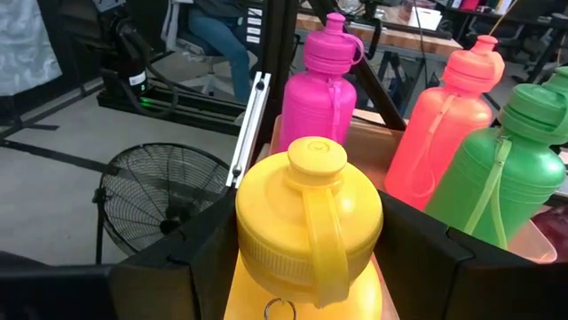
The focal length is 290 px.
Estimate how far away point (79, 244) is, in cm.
116.2
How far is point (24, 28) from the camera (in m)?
1.738
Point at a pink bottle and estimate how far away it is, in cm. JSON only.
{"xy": [324, 89], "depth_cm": 26.1}
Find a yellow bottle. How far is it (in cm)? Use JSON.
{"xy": [305, 218], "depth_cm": 8.2}
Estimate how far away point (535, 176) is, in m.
0.205
